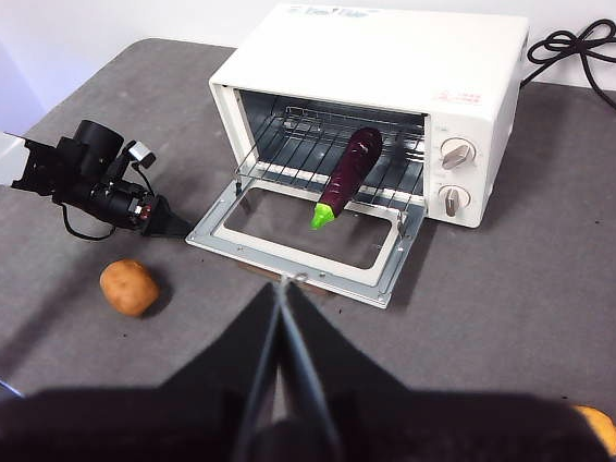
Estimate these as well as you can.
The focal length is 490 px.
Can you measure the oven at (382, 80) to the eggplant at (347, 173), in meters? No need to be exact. around 0.12 m
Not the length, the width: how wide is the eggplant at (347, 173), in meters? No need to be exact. around 0.04 m
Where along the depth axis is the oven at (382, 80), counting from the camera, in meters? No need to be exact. around 0.58 m
